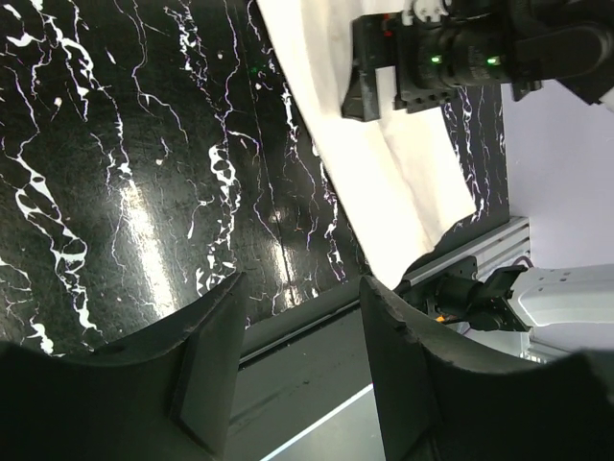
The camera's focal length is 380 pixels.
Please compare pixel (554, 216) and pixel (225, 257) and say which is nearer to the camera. Pixel (225, 257).
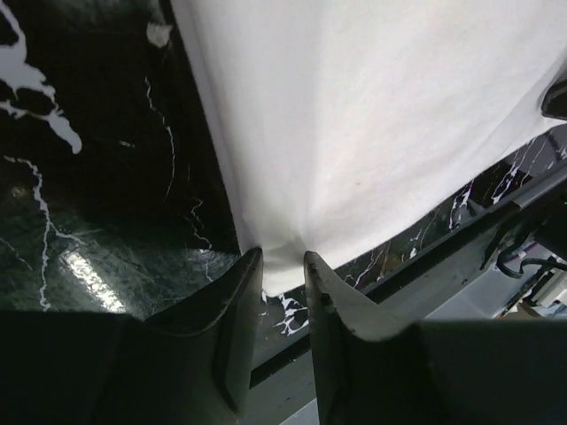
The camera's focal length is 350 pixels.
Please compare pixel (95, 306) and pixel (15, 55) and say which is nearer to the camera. Pixel (15, 55).
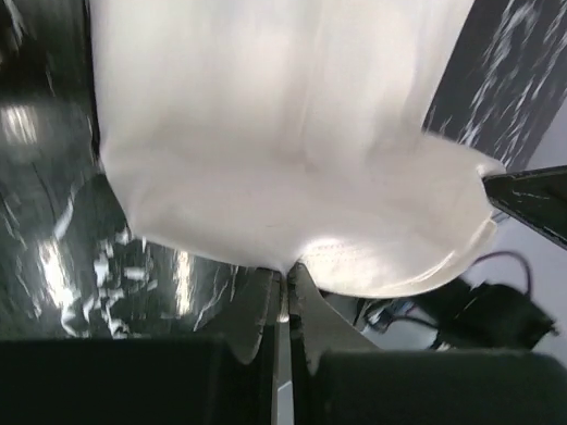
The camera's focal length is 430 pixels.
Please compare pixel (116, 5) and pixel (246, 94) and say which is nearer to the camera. Pixel (116, 5).
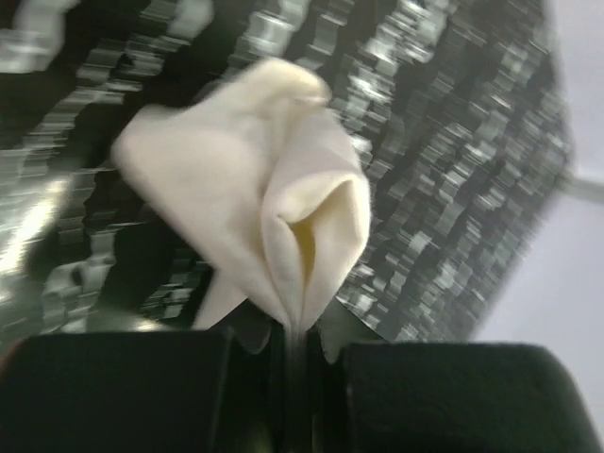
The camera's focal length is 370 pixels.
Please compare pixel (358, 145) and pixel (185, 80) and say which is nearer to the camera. Pixel (185, 80).
